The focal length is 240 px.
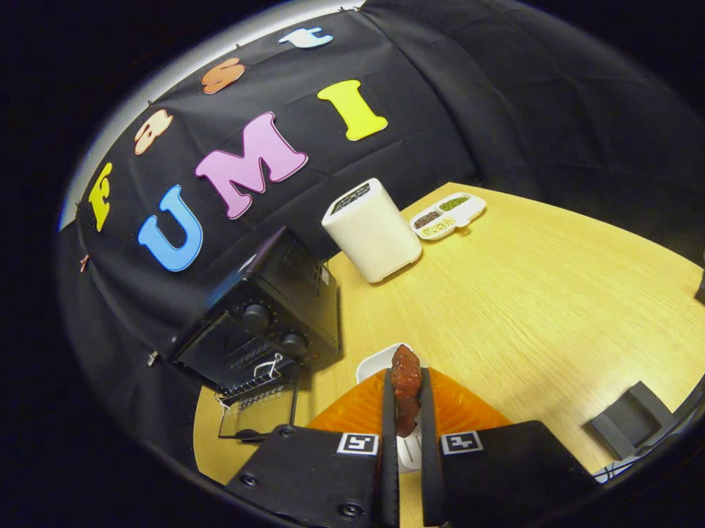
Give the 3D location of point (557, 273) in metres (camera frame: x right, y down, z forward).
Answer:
(0.223, 0.010, 0.195)

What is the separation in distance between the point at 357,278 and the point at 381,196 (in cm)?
21.2

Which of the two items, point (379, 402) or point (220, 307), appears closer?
point (379, 402)

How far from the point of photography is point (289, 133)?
717 mm

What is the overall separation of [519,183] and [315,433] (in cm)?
102.4

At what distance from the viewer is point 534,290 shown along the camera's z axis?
0.671 feet

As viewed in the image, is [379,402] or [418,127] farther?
[418,127]

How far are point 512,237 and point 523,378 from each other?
0.24 metres

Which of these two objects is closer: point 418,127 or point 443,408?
point 443,408

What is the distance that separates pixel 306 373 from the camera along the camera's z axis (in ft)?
1.15

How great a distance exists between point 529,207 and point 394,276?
11.00 inches

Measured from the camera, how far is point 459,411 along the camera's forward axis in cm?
7.4

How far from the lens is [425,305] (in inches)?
12.22

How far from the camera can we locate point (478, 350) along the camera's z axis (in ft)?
0.66

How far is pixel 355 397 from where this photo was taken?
0.10m

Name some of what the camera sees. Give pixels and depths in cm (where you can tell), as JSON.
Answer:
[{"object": "wire rack", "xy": [258, 378]}, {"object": "black toaster oven", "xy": [264, 315], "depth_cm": 26.5}, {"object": "white plate", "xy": [376, 363], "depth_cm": 21.4}, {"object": "pale wooden table", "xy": [551, 292], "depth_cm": 18.6}, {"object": "white divided tray", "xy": [449, 214], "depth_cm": 44.7}, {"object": "tall white box-shaped appliance", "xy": [372, 230], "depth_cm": 37.6}]

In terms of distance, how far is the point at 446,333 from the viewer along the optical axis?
247 mm

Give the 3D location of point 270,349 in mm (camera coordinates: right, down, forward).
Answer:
(-171, 188, 433)
